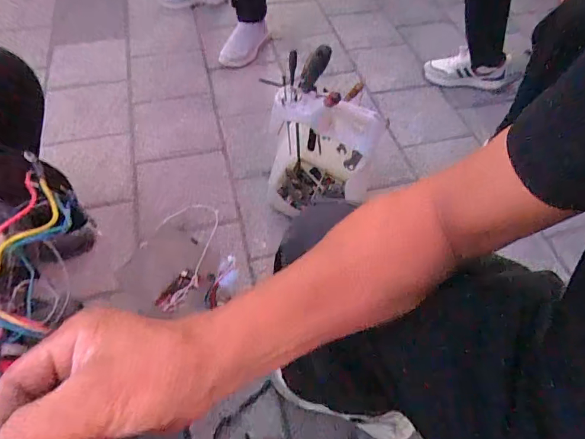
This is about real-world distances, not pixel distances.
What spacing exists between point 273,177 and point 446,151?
57.5cm

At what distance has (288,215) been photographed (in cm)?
98.7

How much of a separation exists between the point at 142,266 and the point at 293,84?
20.29 inches

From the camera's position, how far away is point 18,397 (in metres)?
0.24

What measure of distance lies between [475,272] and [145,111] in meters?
1.13

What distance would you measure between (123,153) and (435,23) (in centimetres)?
200.6

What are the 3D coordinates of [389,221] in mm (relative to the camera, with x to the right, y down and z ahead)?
(79, 1, 324)

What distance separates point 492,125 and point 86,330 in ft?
4.63

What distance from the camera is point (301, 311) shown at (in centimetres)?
29.3

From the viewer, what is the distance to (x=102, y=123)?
1435 millimetres

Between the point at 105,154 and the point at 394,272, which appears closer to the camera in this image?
the point at 394,272

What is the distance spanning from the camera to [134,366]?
0.765 ft

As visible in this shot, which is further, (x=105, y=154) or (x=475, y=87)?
(x=475, y=87)

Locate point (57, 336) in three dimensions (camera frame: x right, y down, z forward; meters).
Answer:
(-0.137, 0.068, 0.251)

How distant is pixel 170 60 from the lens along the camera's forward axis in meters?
1.53

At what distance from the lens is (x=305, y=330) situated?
29.5 centimetres

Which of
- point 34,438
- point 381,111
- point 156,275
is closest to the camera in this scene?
point 34,438

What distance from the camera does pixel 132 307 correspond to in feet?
3.03

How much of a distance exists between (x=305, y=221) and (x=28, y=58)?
161.3cm

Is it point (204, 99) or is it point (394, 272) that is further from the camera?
point (204, 99)

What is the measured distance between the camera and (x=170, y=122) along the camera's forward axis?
1255 mm

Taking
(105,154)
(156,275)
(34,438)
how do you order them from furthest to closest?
(105,154) → (156,275) → (34,438)

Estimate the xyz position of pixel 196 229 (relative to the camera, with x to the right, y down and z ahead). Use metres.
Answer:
(-0.236, 0.022, 1.025)
